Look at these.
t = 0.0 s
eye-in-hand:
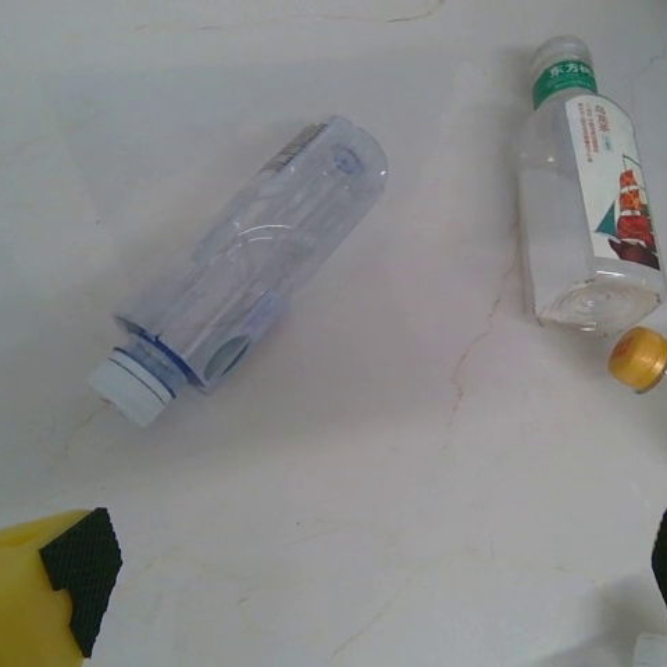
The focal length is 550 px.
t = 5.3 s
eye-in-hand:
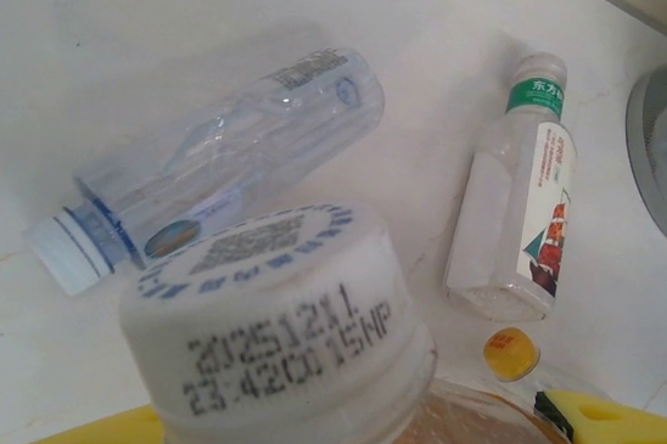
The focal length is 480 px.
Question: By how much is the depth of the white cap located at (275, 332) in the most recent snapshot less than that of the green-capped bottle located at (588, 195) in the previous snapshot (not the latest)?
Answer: 21.9 cm

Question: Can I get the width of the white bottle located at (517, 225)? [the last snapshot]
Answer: Roughly 6.6 cm

